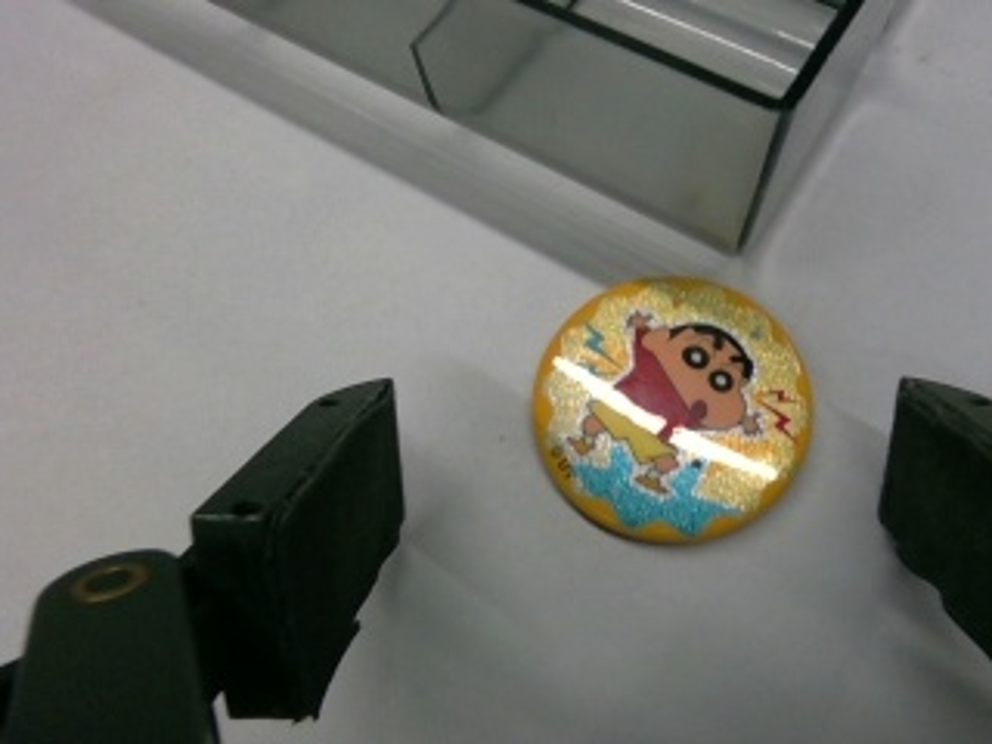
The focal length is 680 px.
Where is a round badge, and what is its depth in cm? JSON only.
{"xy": [674, 410], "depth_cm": 10.6}
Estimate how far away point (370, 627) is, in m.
0.101
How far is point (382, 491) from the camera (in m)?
0.083
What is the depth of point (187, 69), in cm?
14.4
